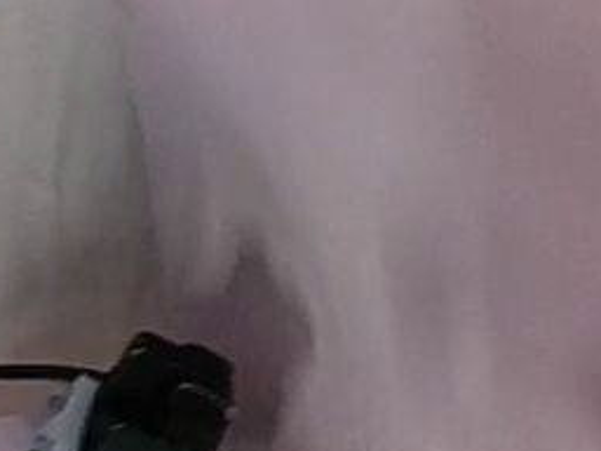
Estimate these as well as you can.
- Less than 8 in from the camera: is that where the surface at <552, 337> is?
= yes
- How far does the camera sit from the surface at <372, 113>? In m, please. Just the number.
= 0.187
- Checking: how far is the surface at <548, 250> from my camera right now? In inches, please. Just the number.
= 6.3
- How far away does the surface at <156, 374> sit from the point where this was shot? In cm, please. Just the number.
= 16.2
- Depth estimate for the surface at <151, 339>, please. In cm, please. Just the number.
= 17.0
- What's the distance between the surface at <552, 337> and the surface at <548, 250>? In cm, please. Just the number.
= 1.8
